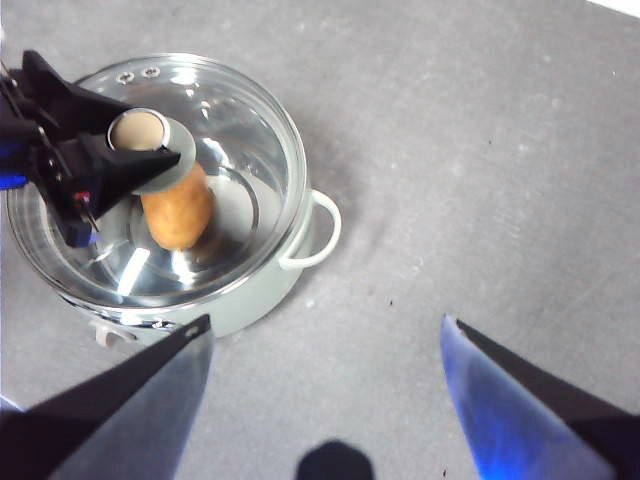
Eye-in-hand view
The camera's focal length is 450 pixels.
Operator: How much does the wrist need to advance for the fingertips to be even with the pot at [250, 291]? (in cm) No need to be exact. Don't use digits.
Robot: Twenty-one centimetres.
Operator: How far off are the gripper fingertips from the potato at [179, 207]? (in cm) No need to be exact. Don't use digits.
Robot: Thirty centimetres.
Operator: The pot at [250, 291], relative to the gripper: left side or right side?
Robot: Left.
